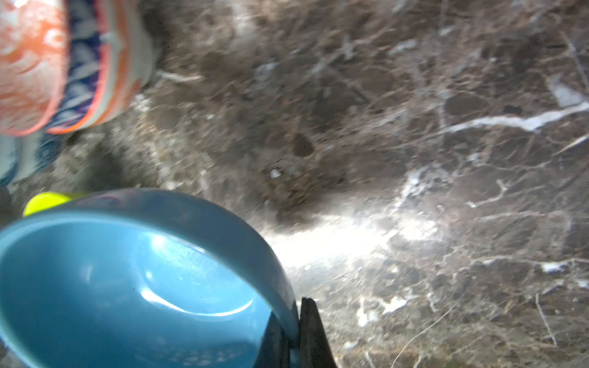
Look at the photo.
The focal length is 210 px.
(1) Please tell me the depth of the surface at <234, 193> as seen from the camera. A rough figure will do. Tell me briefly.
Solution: I'd estimate 178 mm.
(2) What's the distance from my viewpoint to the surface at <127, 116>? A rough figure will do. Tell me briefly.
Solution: Close to 191 mm.
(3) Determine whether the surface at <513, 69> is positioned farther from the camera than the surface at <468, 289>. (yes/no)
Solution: No.
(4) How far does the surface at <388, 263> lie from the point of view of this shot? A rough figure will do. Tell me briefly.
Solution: About 157 mm from the camera.
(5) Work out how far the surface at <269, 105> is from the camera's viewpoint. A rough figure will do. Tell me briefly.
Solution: That's 152 mm.
